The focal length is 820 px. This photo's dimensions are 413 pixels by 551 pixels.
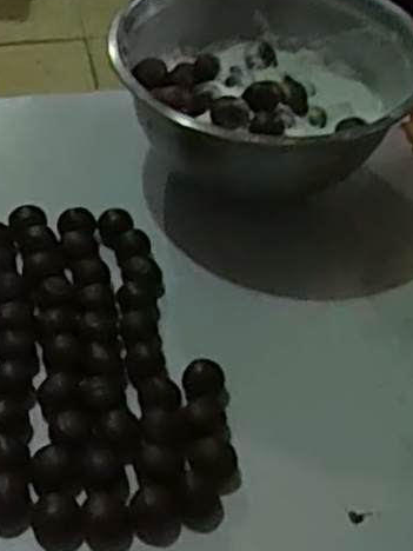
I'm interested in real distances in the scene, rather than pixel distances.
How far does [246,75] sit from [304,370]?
34.8cm

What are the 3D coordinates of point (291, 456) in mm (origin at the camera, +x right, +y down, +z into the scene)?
(67, 145, 656)

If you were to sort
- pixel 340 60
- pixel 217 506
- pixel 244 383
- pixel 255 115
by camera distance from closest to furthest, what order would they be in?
pixel 217 506 → pixel 244 383 → pixel 255 115 → pixel 340 60

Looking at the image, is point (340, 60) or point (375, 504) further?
point (340, 60)

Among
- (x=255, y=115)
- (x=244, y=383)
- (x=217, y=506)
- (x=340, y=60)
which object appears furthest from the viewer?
(x=340, y=60)

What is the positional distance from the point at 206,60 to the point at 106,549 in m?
0.521

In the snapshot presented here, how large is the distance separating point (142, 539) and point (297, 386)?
194 mm

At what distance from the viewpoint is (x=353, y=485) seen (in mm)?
644

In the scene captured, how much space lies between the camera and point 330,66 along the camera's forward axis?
0.947 m

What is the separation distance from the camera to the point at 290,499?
0.629 m

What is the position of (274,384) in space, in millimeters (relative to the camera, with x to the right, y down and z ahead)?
(58, 93, 700)

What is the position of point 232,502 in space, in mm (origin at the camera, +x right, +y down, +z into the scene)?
(20, 173, 621)

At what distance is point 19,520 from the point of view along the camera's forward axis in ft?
1.911

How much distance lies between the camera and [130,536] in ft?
1.922

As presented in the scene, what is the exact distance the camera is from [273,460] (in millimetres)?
650

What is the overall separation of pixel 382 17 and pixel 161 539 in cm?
63.1

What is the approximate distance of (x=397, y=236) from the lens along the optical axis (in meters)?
0.871

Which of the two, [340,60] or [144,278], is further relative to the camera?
[340,60]

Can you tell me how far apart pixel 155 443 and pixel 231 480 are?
0.065 meters

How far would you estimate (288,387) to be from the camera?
699 millimetres

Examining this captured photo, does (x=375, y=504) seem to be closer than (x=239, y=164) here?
Yes

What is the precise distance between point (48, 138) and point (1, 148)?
0.171 feet

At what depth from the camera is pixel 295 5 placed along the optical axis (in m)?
0.961
